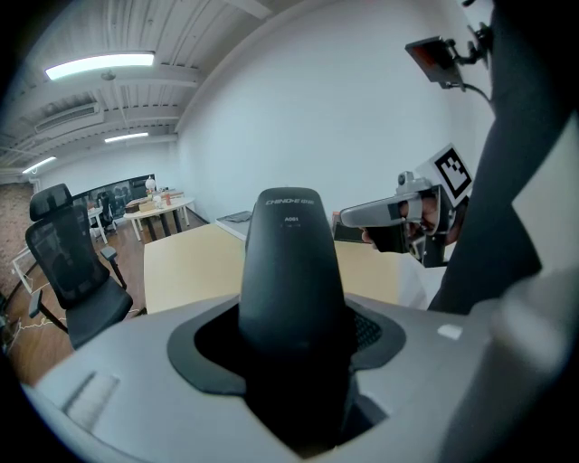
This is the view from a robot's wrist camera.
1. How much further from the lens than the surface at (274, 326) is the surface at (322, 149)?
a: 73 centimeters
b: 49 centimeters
a
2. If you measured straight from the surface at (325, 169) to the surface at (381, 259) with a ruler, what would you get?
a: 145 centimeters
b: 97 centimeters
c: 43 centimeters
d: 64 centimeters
d
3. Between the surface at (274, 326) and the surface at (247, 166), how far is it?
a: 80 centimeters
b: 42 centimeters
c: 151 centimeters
c
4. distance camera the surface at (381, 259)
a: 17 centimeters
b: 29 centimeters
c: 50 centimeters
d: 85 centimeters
c
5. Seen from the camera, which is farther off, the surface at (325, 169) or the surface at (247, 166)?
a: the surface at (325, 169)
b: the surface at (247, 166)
b
